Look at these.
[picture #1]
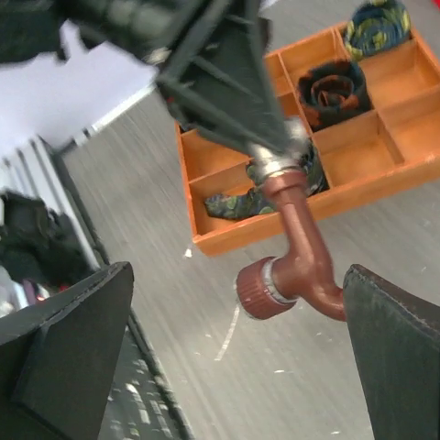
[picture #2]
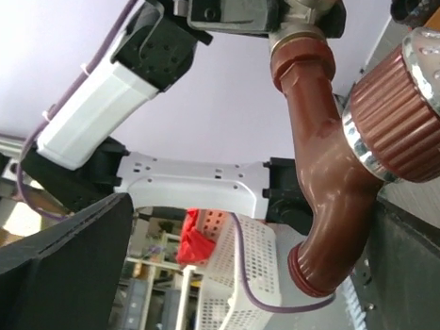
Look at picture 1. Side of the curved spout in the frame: right.
